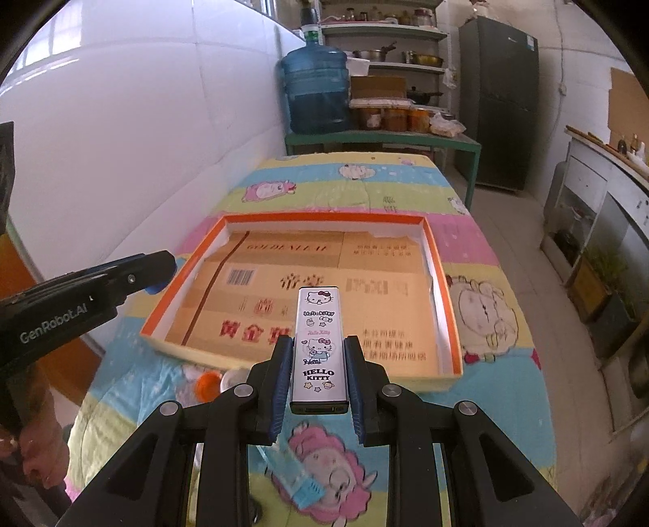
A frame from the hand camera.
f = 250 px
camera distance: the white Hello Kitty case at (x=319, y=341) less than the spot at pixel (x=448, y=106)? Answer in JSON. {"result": true}
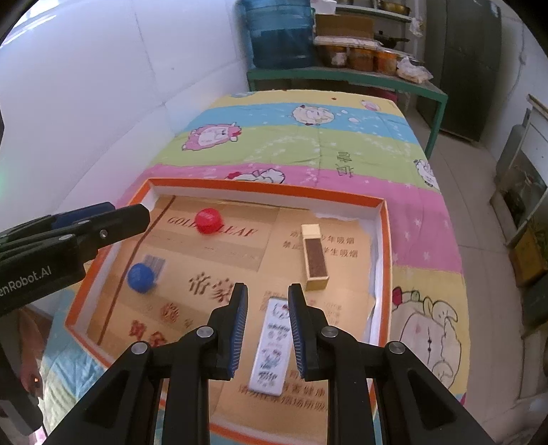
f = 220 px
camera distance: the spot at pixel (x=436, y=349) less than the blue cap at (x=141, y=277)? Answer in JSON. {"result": true}
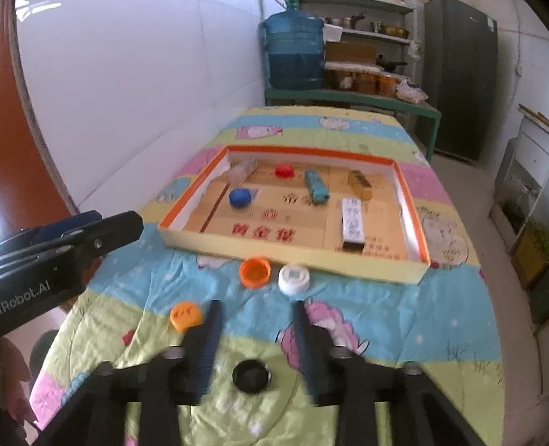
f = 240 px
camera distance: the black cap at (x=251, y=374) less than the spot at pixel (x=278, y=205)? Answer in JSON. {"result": true}
